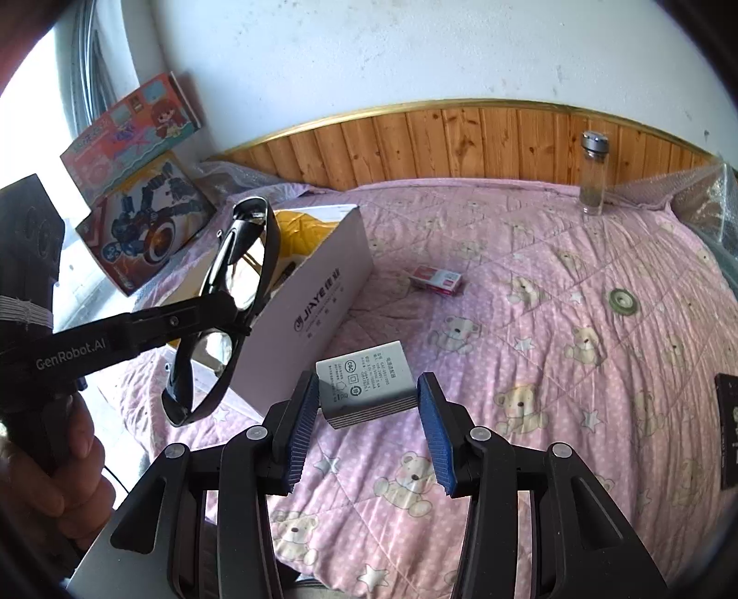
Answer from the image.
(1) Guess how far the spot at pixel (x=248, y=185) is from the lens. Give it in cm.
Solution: 83.8
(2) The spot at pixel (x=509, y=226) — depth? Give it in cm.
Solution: 48.4
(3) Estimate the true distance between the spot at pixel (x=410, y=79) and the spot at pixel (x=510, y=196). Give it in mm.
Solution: 375
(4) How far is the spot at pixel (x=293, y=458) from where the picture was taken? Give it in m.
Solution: 0.075
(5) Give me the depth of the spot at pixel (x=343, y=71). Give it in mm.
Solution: 546
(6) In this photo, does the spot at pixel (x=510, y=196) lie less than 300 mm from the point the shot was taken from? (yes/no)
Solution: no
